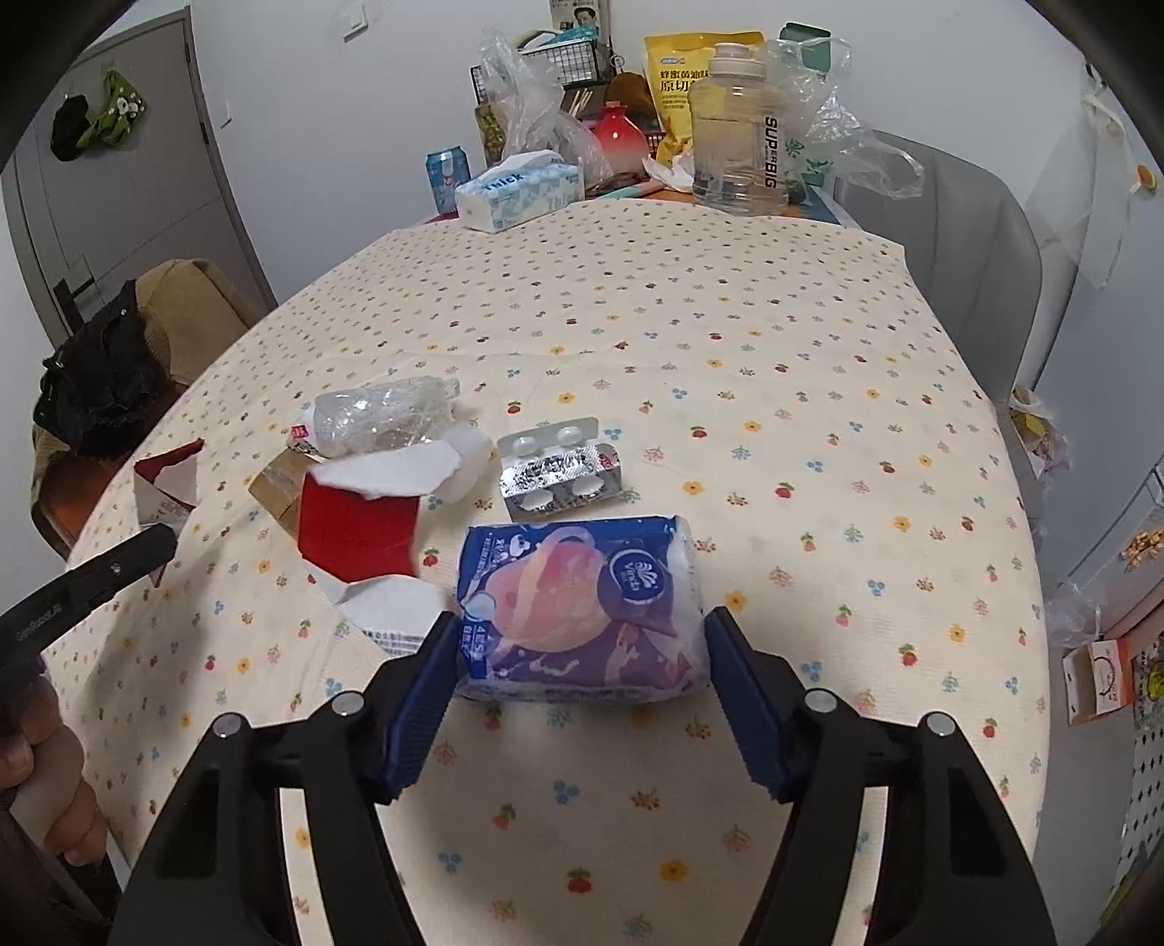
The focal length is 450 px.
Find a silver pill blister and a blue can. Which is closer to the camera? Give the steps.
Silver pill blister: pixel (561, 470), depth ≈ 15.2 cm
Blue can: pixel (446, 175), depth ≈ 52.8 cm
Comparison: 15.2 < 52.8
Closer: silver pill blister
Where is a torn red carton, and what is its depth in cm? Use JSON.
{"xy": [361, 521], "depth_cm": 15.0}
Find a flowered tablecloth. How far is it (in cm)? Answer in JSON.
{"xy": [801, 379], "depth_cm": 20.9}
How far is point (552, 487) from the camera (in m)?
0.15
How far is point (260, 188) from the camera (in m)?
0.97
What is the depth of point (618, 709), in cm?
12.2
